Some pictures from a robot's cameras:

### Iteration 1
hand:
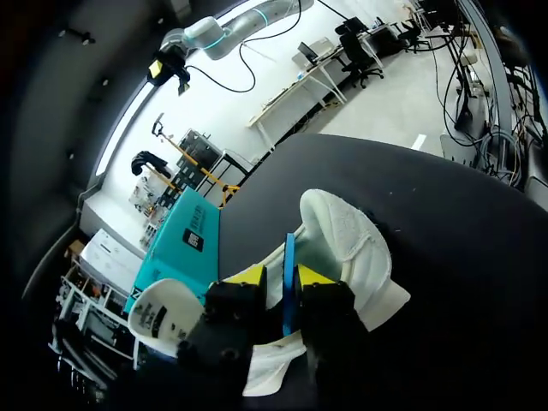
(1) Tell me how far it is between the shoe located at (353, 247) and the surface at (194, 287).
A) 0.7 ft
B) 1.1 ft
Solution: B
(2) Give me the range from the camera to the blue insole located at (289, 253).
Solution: 0.4 ft
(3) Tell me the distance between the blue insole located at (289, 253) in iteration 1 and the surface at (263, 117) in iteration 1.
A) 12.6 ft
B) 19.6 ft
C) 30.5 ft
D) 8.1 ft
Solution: D

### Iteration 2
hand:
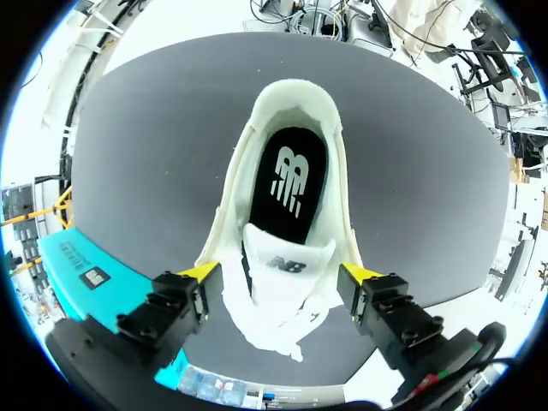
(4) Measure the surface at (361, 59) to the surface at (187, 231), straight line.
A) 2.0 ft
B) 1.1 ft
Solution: B
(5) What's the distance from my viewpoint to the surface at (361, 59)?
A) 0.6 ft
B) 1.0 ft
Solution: A
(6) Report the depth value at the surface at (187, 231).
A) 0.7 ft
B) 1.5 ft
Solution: A
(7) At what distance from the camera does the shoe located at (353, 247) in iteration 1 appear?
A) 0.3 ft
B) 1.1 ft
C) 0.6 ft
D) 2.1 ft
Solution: A
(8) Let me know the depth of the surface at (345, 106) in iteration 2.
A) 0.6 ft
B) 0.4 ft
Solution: A

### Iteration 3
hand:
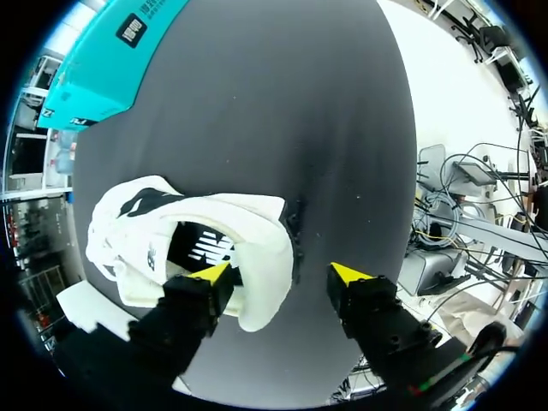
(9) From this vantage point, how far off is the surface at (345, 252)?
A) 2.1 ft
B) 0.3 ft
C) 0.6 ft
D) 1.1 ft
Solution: C
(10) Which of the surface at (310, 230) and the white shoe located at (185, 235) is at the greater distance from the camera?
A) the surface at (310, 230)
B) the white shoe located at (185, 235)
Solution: A

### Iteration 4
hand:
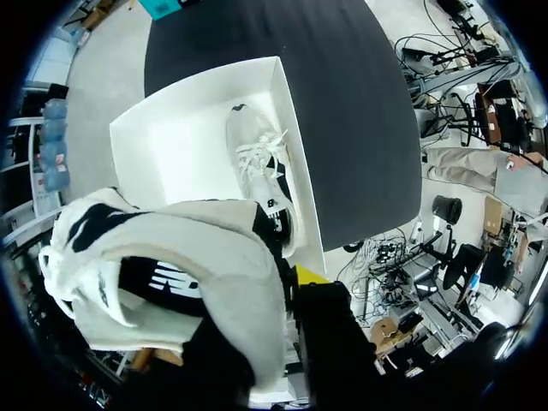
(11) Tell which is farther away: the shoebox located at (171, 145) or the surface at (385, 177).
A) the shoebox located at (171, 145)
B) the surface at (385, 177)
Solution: B

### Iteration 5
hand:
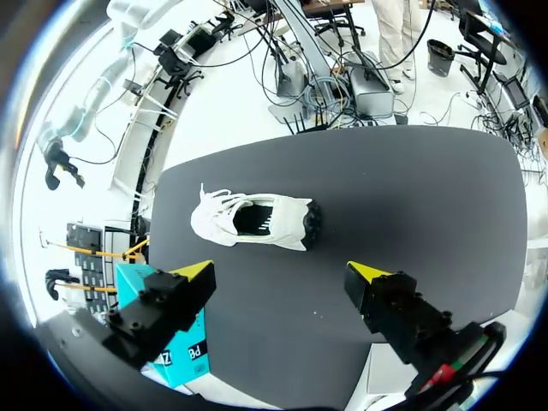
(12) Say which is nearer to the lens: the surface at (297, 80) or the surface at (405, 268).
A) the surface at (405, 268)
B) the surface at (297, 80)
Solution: A
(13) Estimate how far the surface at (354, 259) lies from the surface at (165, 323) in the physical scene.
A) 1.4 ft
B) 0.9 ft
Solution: B
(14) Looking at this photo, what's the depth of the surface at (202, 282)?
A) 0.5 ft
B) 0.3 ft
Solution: B
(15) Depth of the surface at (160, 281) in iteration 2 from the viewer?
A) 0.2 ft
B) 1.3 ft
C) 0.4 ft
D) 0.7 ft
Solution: A
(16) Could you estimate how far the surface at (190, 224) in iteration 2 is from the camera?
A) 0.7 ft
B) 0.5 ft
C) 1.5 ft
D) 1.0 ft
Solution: A

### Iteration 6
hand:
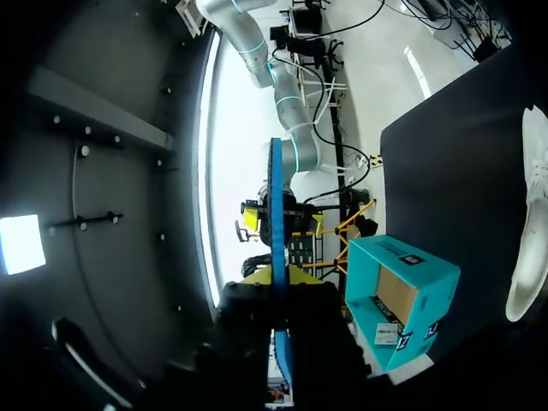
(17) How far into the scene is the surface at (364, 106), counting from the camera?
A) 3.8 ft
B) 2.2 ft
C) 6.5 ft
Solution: C
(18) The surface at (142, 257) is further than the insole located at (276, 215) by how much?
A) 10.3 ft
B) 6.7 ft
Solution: B
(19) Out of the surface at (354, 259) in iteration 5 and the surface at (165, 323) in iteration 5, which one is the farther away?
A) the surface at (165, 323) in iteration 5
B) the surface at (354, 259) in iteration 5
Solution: B
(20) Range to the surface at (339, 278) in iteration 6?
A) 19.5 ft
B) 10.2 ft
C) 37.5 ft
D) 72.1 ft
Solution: B
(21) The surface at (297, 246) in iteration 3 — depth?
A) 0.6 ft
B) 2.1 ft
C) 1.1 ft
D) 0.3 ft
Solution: A
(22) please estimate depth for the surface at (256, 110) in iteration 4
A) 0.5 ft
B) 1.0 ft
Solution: B
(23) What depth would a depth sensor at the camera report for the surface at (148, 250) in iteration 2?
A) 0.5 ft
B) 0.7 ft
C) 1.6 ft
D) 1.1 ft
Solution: B
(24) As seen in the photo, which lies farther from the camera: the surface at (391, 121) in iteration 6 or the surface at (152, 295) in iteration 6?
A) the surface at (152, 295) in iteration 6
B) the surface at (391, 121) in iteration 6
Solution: A
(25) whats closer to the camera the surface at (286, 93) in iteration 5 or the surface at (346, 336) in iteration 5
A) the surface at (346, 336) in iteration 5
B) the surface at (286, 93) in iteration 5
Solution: A
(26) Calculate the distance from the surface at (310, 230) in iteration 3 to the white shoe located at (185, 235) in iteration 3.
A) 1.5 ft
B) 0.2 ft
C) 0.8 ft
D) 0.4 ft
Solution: D
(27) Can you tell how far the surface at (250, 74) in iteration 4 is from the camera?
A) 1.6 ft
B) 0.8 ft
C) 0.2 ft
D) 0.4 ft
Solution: B
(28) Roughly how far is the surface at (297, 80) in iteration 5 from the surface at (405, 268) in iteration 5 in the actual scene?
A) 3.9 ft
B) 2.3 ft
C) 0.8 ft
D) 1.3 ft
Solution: A
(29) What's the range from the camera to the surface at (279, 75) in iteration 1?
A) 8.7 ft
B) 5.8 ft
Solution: A
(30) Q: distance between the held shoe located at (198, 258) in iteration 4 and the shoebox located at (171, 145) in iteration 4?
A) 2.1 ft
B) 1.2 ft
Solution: B
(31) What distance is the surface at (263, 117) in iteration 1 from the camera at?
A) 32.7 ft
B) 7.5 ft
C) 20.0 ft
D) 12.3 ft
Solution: B
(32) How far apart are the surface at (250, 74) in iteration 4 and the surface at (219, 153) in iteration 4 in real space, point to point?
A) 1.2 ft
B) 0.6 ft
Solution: B
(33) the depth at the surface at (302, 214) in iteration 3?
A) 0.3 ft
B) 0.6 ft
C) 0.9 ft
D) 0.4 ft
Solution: B
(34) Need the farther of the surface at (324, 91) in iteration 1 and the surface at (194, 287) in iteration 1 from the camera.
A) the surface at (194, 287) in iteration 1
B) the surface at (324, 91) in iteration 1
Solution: B
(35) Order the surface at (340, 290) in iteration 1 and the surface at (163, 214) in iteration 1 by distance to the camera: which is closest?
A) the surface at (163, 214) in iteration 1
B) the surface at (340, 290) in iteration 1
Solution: B
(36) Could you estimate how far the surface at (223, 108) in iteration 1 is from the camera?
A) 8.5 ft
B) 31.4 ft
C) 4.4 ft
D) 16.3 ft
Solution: A
